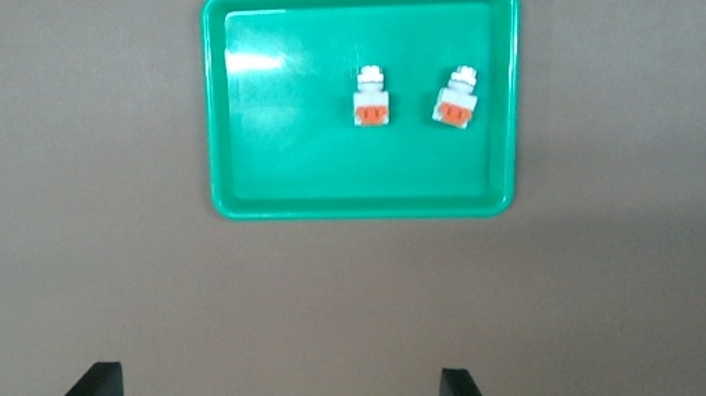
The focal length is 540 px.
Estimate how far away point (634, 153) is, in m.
0.601
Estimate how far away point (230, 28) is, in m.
0.601
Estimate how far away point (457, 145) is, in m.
0.610
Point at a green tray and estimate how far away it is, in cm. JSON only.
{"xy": [285, 47], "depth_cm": 60.2}
